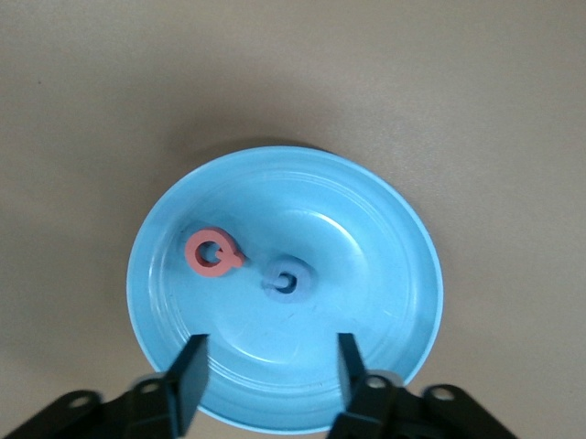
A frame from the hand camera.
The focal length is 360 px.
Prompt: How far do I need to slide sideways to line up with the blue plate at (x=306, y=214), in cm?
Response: Right by 1.8 centimeters.

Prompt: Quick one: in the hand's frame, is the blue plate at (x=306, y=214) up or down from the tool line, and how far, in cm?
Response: Up by 5.6 centimeters.

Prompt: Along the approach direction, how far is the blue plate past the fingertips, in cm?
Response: 6.8 centimeters.

